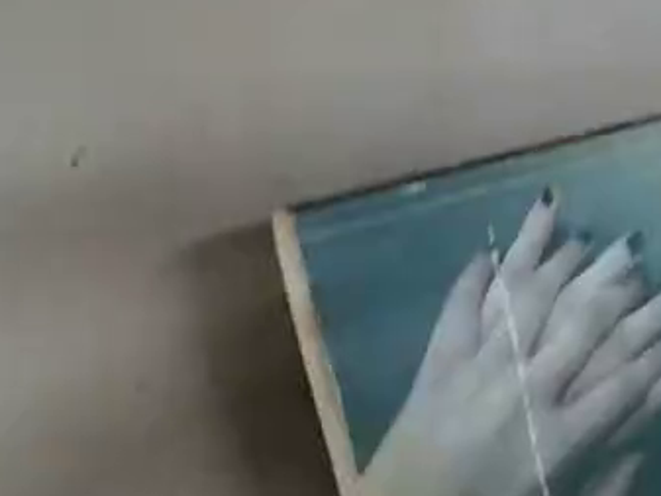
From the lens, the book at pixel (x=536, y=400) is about 0.244 m away.
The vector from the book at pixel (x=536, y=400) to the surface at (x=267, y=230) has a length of 0.103 m.
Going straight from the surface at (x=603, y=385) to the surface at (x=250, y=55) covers 0.161 m.
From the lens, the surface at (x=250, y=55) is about 0.234 m away.
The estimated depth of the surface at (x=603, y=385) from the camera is 0.258 m.
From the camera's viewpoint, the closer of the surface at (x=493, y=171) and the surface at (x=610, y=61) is the surface at (x=493, y=171).
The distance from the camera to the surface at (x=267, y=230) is 0.237 m.
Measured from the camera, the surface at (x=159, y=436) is 0.224 m away.
